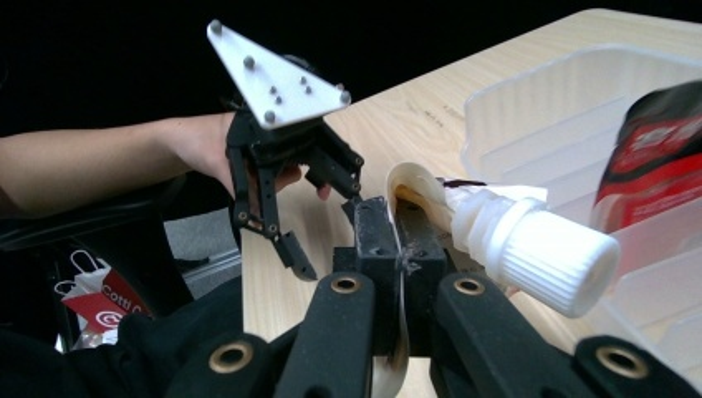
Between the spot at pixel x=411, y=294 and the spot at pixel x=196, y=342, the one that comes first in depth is the spot at pixel x=411, y=294.
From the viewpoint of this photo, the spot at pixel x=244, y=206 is 25 cm away.
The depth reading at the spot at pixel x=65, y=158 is 35 cm.
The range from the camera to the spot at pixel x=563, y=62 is 29 cm.
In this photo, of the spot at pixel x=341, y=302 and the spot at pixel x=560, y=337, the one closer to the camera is the spot at pixel x=341, y=302.
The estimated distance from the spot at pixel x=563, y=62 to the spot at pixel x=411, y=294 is 29 cm.
